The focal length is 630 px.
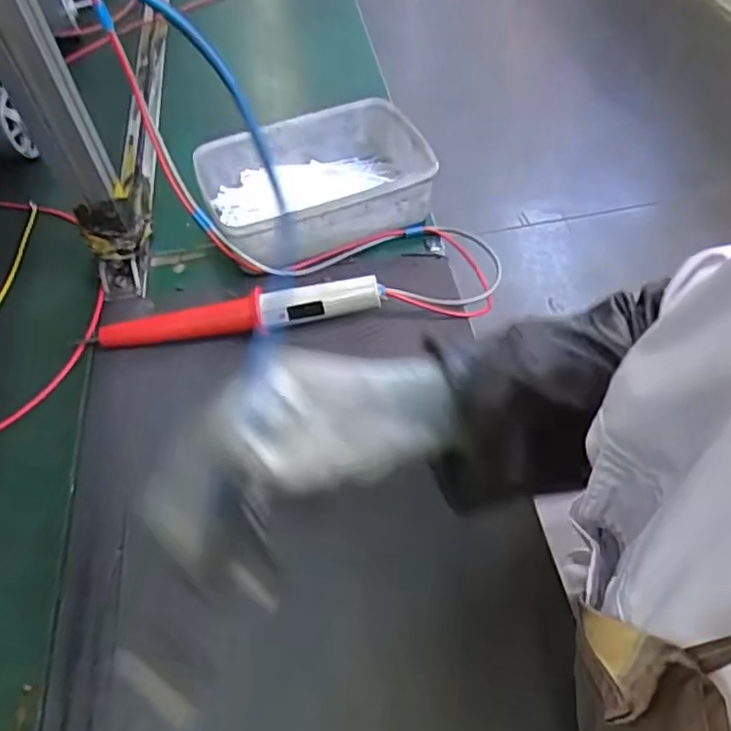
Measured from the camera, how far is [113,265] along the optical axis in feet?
2.04

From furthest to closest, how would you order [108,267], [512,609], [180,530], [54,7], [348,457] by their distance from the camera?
1. [54,7]
2. [108,267]
3. [512,609]
4. [348,457]
5. [180,530]

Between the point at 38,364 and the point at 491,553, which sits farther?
the point at 38,364

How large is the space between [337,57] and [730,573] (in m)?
1.29

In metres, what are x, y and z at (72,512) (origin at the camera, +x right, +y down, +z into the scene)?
(-0.224, 0.112, 0.481)

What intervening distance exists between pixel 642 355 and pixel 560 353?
9.6 centimetres

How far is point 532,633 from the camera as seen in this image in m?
0.41

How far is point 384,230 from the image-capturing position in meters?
0.64

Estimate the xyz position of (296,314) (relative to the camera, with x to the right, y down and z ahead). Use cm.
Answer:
(-6.1, -4.5, 55.5)

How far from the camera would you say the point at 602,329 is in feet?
1.24

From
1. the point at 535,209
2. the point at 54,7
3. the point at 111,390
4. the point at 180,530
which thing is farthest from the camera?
the point at 535,209

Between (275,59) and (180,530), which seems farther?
(275,59)

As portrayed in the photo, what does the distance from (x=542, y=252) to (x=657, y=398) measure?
1483 mm

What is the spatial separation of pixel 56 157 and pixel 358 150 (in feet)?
1.06

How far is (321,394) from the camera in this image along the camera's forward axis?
0.942ft

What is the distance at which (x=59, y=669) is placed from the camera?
412 mm

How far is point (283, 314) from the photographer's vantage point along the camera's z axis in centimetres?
55.3

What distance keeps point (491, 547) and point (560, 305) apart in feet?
3.97

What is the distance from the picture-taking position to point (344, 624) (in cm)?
42.5

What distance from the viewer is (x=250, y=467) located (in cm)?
25.3

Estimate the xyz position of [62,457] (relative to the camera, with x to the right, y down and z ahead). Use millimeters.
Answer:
(-245, 74, 510)

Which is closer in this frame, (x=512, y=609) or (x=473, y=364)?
(x=473, y=364)

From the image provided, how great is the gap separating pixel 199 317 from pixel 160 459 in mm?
133
